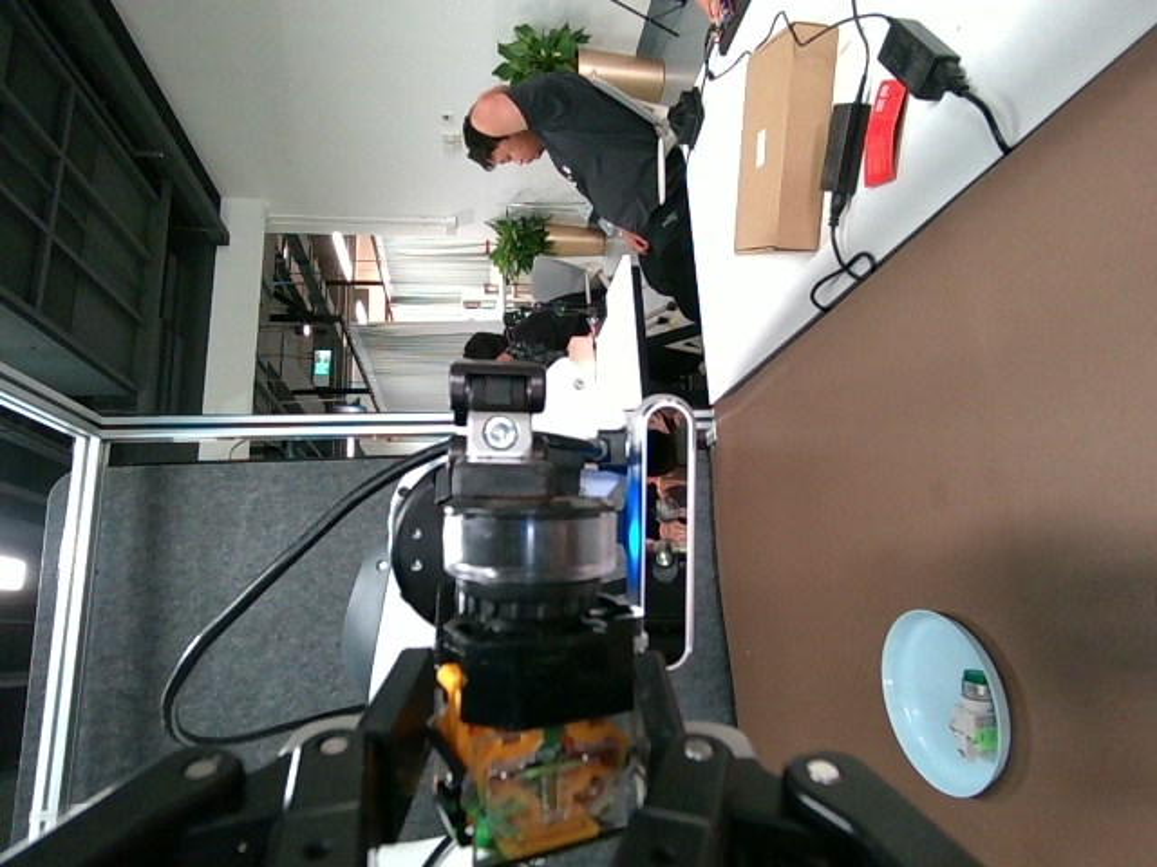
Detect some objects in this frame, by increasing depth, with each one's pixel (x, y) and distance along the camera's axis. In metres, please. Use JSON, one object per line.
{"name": "small bottle with green cap", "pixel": [973, 727], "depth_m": 0.662}
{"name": "black power adapter", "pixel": [924, 65], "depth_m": 0.713}
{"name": "light blue plate", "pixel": [926, 652], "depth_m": 0.745}
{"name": "black power adapter", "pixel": [841, 168], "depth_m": 0.885}
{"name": "cardboard box", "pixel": [789, 85], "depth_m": 0.931}

